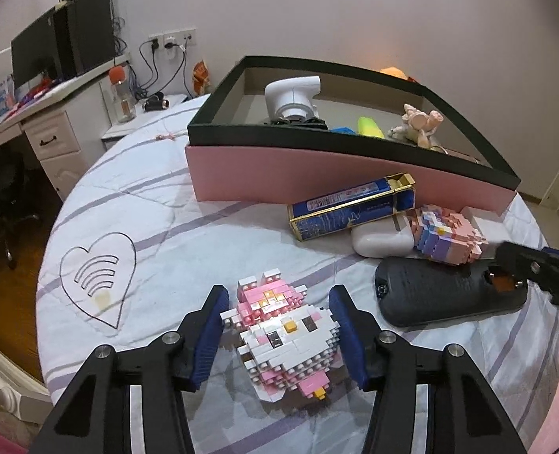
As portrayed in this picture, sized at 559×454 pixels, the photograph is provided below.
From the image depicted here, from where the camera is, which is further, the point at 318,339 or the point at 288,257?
the point at 288,257

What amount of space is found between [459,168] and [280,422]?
0.19 m

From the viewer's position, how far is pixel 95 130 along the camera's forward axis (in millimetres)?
723

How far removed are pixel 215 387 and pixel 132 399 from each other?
1.70 inches

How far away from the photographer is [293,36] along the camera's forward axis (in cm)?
83.7

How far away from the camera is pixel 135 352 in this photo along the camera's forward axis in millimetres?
67

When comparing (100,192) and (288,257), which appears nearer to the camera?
(288,257)

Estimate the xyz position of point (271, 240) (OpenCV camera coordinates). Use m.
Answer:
(-0.005, 0.008, 0.147)

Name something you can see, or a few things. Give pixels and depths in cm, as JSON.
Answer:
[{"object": "pink box", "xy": [322, 174], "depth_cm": 14.8}, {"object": "brick cat", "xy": [286, 335], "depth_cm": 8.7}]

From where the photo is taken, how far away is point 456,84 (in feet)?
2.99

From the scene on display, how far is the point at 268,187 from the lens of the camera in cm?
15.7

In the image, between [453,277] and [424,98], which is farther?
[424,98]

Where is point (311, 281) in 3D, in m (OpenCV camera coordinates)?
(0.018, 0.030, 0.131)

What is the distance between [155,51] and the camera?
815 mm

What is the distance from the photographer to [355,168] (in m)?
0.14

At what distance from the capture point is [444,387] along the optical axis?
4.9cm

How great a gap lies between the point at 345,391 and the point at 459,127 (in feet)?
1.00
